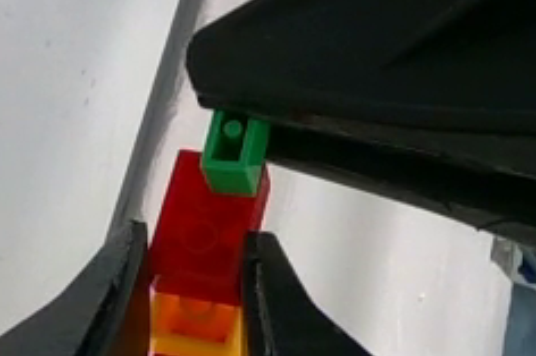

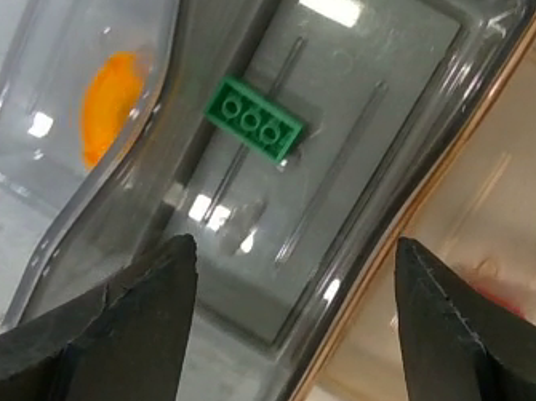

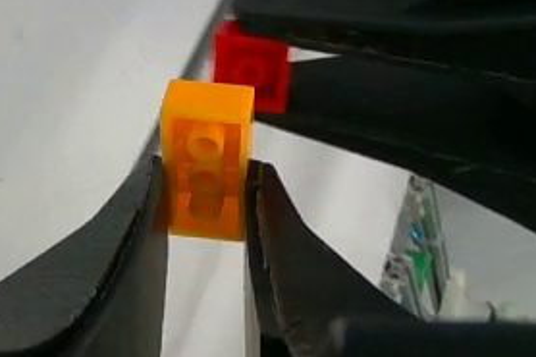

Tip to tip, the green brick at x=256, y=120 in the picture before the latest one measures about 33 mm.
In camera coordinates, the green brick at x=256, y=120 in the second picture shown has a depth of 214 mm.
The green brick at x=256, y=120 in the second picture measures 18 mm across.
